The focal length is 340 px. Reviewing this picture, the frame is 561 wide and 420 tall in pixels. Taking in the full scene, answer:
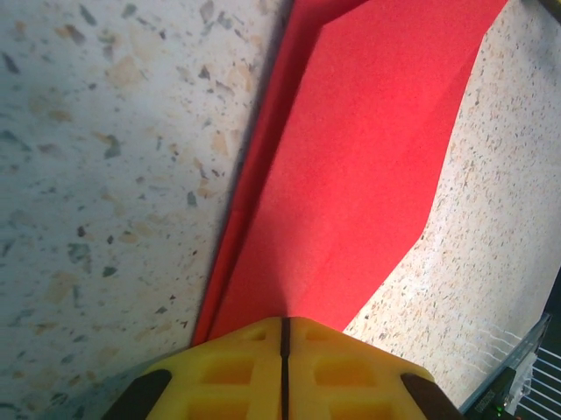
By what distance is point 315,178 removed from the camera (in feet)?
0.275

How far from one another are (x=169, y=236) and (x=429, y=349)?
0.178 metres

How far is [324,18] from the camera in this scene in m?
0.072

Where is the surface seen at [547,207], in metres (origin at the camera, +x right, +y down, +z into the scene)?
(0.233, -0.001, 0.295)

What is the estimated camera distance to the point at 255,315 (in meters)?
0.085

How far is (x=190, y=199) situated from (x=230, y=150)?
1.3cm

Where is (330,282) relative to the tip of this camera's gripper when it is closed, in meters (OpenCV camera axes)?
(0.014, -0.012, 0.010)

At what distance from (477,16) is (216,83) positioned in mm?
98

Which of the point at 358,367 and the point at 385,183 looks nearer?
the point at 358,367

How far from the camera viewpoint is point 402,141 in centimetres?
10.6

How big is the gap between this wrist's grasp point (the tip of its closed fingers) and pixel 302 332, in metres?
0.015

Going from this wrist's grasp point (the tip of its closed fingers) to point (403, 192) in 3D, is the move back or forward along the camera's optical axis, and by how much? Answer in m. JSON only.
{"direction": "forward", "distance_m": 0.023}

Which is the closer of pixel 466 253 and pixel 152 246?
pixel 152 246

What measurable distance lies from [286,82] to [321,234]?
0.041 metres

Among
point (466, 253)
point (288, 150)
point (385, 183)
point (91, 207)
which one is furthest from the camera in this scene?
point (466, 253)

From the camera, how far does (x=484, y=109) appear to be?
0.145 meters

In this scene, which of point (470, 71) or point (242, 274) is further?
point (470, 71)

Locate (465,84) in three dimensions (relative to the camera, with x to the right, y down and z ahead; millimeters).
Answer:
(68, -46, 124)

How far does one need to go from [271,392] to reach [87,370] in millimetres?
34

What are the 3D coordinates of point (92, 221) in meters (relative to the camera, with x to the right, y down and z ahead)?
(-0.030, 0.002, 0.055)

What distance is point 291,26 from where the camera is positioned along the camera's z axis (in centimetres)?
6.7

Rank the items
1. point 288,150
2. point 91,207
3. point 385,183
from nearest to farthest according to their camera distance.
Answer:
point 91,207 < point 288,150 < point 385,183

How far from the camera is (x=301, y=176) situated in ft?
0.264

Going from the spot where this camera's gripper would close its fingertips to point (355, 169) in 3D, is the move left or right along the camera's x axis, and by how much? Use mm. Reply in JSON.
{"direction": "right", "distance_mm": 19}

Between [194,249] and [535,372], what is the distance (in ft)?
2.348

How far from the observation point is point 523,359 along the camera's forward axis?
47.7 centimetres

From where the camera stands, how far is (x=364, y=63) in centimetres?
8.2
